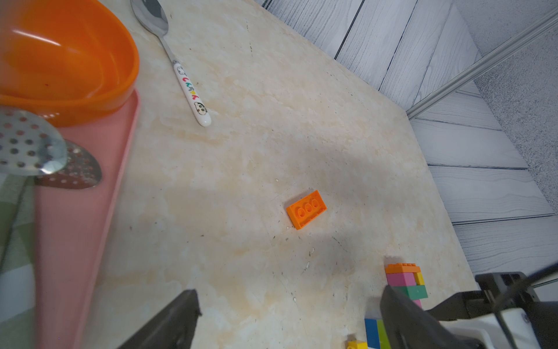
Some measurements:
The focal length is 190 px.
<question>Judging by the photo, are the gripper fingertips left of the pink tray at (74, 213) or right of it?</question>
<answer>right</answer>
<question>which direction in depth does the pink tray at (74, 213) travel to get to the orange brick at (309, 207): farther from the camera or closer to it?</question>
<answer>farther</answer>
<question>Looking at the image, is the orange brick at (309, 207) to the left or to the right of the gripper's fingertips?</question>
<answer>right</answer>
